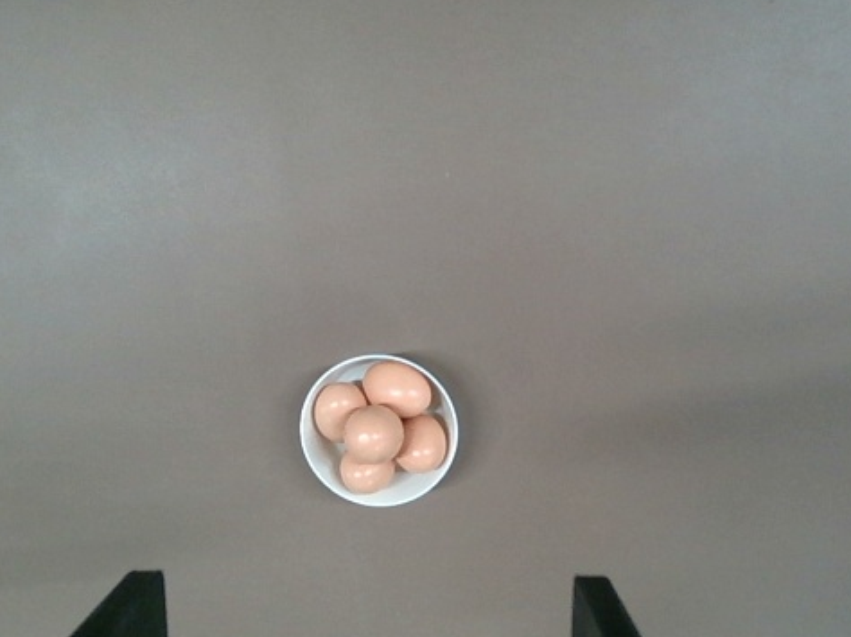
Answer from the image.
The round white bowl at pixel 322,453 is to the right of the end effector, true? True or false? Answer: false
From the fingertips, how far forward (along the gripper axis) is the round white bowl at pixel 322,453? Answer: Close to 36.8 cm.
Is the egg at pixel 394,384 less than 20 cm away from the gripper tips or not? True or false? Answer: false
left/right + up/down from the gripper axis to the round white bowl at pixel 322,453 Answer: The gripper should go 6.2 cm left and 7.2 cm down.
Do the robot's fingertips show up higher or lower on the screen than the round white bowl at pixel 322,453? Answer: In the 2D image, the robot's fingertips appear lower than the round white bowl at pixel 322,453.
